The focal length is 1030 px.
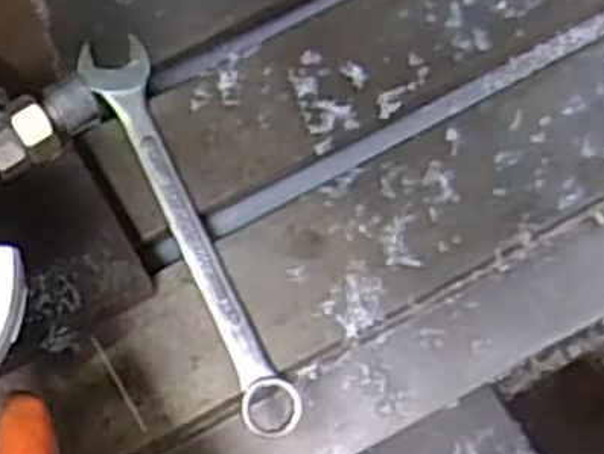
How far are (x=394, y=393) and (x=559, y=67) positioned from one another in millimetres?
236

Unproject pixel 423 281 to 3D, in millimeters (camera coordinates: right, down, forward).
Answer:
(72, 33, 645)

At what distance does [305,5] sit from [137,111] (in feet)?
0.447

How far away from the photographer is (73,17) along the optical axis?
652mm

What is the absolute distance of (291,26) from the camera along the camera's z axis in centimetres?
68.4

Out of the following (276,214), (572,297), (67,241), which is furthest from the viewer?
(572,297)

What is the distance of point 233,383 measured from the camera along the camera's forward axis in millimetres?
608

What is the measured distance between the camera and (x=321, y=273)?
0.638m

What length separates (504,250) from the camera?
66.6cm

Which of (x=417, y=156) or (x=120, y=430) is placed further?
(x=417, y=156)

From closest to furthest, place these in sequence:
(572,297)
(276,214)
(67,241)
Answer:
(67,241) < (276,214) < (572,297)

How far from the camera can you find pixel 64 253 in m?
0.573

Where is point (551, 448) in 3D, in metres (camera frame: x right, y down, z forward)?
(0.332, 0.301, 1.453)

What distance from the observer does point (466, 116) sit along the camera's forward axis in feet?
2.272

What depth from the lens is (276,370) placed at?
24.10 inches

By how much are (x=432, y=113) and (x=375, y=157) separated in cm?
5.6

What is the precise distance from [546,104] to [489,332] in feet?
0.513

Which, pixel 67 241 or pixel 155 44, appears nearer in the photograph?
pixel 67 241

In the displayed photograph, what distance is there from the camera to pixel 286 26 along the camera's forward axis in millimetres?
683

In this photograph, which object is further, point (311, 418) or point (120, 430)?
point (311, 418)

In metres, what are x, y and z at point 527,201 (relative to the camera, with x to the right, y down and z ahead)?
(0.136, -0.014, 0.673)

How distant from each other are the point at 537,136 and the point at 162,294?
0.259 meters

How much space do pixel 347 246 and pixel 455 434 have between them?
16.72 inches
